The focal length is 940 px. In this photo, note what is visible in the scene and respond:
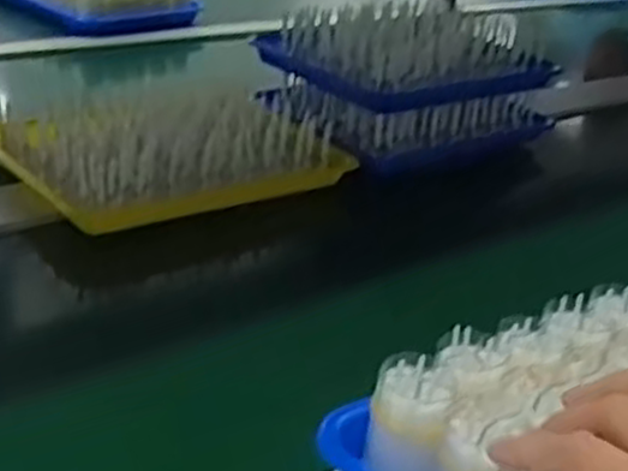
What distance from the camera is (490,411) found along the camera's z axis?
16.94 inches

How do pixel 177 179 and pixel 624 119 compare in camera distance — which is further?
pixel 624 119

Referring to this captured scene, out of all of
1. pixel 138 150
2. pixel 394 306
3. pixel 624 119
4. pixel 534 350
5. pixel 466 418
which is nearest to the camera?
pixel 466 418

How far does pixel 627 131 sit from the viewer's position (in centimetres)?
193.1

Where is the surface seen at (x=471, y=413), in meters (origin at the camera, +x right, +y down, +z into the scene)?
(0.072, 0.082, 0.427)

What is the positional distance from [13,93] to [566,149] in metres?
1.241

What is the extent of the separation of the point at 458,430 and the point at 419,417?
0.020 m

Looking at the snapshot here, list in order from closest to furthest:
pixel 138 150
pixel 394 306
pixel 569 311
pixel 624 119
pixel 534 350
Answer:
pixel 534 350
pixel 569 311
pixel 138 150
pixel 394 306
pixel 624 119

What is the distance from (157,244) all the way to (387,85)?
0.291 metres

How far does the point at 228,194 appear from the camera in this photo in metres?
0.905

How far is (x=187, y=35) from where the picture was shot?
4.741ft

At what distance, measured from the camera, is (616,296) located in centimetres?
54.7

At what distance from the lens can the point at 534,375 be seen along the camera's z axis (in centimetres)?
46.1

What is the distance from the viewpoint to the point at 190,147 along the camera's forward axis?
86.9 centimetres

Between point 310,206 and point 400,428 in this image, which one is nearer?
point 400,428

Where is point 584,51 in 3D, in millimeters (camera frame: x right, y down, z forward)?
(702, -478, 2474)

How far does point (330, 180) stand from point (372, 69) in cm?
12.5

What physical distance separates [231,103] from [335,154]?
0.394 ft

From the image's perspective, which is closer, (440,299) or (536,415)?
(536,415)

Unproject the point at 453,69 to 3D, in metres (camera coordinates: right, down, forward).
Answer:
(0.152, -0.181, 1.034)

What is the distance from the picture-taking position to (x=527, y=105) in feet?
3.741

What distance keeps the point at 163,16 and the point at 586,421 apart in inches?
45.07

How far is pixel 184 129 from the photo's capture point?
88.8 cm
